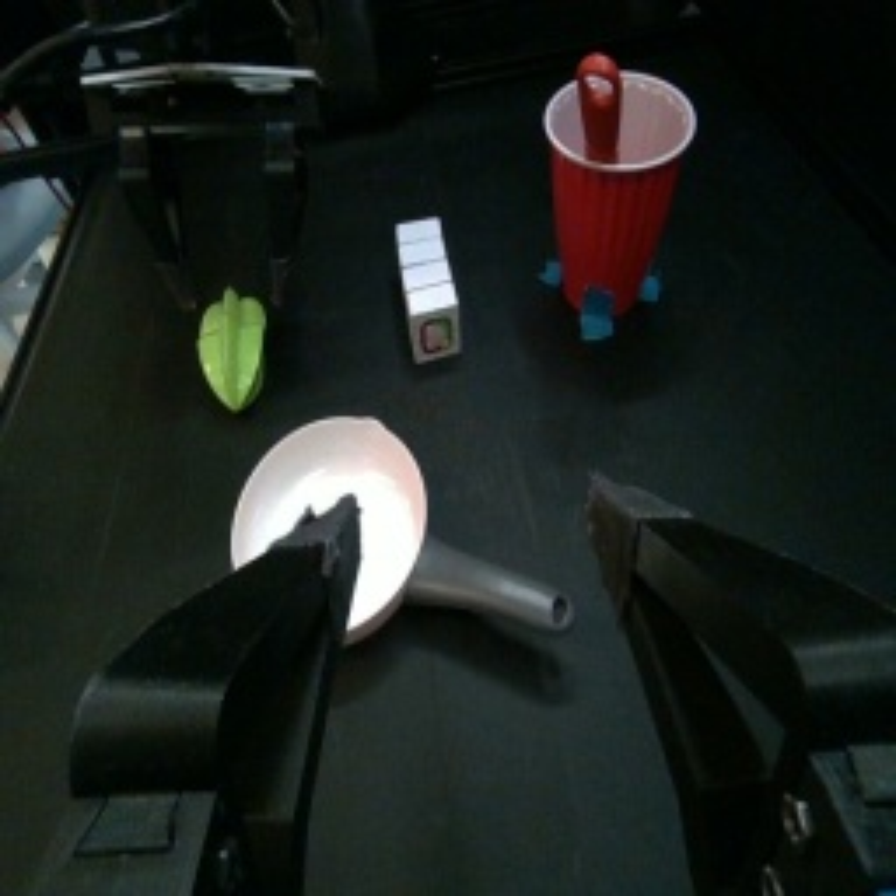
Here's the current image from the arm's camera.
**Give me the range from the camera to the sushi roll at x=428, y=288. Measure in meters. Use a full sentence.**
The sushi roll at x=428, y=288 has a depth from the camera of 0.407 m.

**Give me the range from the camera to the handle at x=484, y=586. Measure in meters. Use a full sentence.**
The handle at x=484, y=586 has a depth from the camera of 0.300 m.

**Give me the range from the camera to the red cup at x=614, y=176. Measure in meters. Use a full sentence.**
The red cup at x=614, y=176 has a depth from the camera of 0.342 m.

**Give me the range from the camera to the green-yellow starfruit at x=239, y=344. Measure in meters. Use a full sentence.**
The green-yellow starfruit at x=239, y=344 has a depth from the camera of 0.411 m.

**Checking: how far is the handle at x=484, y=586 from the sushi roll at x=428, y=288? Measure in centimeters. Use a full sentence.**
The straight-line distance between the handle at x=484, y=586 and the sushi roll at x=428, y=288 is 18.4 cm.

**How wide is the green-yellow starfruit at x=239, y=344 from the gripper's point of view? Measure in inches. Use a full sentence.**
Measured across, the green-yellow starfruit at x=239, y=344 comes to 1.9 in.

